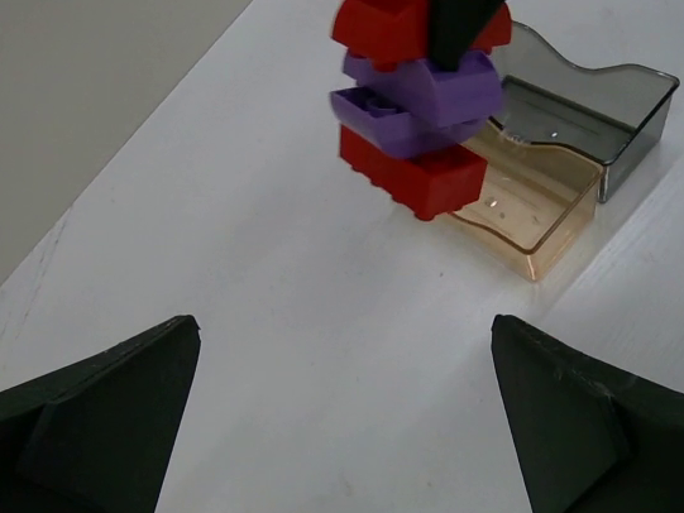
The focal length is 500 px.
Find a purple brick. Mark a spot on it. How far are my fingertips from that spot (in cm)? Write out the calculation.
Where the fingertips would meet: pixel (340, 326), depth ≈ 14.9 cm
Purple brick: pixel (441, 97), depth ≈ 16.7 cm
Ahead = object depth - fingertip depth = 16.7 - 14.9 = 1.8 cm
Right of the fingertips ≈ 3.3 cm
Down from the fingertips ≈ -7.5 cm
Straight-line distance = sqrt(ahead^2 + right^2 + down^2) = sqrt(1.8^2 + 3.3^2 + (-7.5)^2) = 8.4 cm
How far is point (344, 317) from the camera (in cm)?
43.2
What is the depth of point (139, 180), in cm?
61.2
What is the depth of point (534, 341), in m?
0.116
